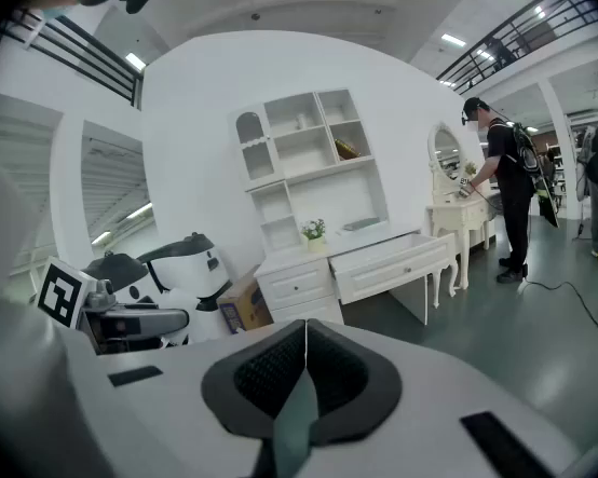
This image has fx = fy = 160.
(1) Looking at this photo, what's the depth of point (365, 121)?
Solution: Approx. 4.2 ft
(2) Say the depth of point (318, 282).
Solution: Approx. 2.8 ft
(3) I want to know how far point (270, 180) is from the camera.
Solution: Approx. 3.6 ft
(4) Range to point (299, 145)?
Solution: Approx. 4.3 ft
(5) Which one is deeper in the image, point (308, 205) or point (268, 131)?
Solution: Point (308, 205)
